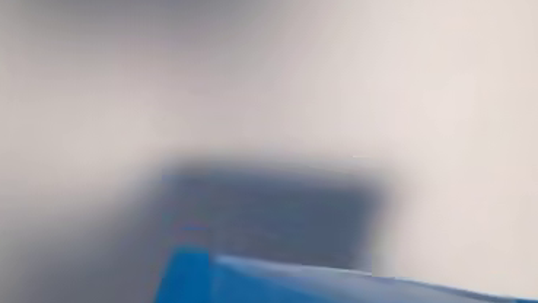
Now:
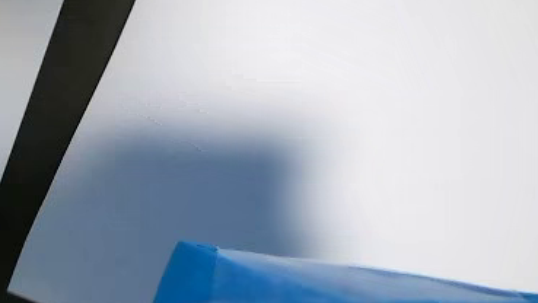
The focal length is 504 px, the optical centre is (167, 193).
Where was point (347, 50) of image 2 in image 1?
out of view
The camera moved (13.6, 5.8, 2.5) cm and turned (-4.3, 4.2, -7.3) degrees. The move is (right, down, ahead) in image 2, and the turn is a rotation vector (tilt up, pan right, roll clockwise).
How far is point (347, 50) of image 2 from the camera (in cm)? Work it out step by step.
Same point in image 1: out of view, so can't triangulate
Depth ≈ 12.8 cm
